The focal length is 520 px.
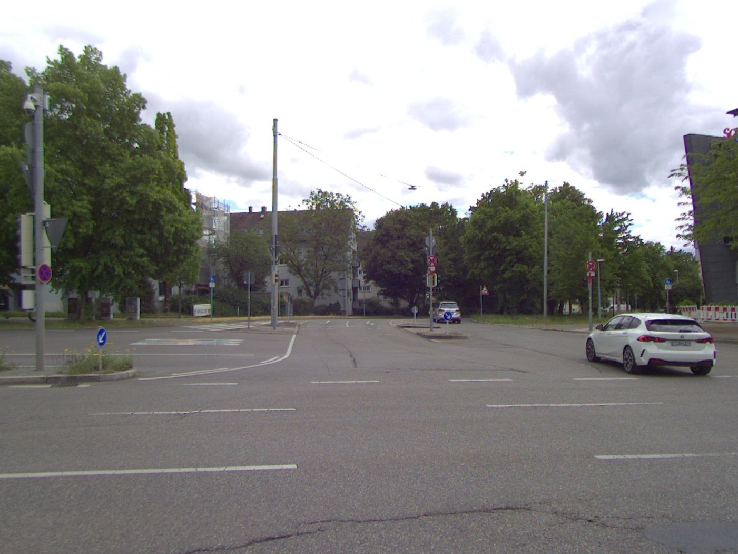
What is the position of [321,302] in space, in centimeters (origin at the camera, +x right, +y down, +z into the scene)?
(-587, 293, 6227)

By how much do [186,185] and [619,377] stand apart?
3875cm

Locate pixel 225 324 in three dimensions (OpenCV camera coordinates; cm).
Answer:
(-761, 242, 2700)

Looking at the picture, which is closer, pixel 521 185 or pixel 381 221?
pixel 381 221

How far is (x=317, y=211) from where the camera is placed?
6038 centimetres

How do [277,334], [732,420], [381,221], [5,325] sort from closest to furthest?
[732,420] → [277,334] → [5,325] → [381,221]

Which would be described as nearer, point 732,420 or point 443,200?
point 732,420

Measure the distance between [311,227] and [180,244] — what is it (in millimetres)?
40816

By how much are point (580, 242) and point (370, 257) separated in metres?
23.1

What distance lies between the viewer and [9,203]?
1032 inches

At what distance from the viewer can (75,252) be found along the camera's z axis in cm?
2658

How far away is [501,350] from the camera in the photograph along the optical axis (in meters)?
17.6

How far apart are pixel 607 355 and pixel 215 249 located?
41.6m

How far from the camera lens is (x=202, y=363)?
13.2 m

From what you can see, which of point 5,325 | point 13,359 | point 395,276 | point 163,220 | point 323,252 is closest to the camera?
point 13,359

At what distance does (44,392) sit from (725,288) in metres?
51.0

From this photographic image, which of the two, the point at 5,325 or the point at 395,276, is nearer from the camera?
the point at 5,325

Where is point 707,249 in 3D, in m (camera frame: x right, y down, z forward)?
(27.88, -2.18, 44.66)

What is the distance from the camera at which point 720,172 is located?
28.0 metres

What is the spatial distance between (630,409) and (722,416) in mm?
1133

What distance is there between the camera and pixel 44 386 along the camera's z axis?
981cm

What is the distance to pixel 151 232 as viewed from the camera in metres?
27.6

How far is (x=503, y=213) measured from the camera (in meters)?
44.3
